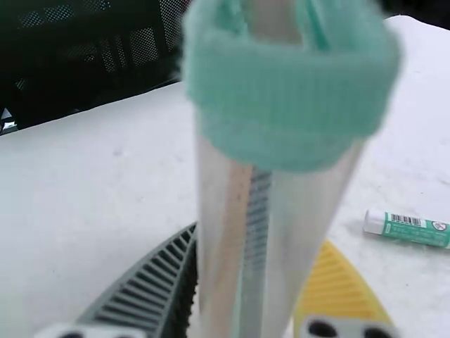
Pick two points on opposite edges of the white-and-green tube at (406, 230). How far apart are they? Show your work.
Physical size ≈ 2.0 cm
Endpoints: (405, 240), (409, 216)
Size in the image = sqrt((409 - 405)^2 + (240 - 216)^2) = 24 px
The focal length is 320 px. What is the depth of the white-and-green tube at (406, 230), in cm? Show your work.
Depth = focal length * physical size / size in the image = 320 * 2.0 / 24 = 26.7 cm
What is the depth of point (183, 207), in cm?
32.0
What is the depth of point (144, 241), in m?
0.294
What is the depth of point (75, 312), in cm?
25.1
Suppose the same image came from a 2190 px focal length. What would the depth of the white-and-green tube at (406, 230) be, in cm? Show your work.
Depth = focal length * physical size / size in the image = 2190 * 2.0 / 24 = 182.5 cm
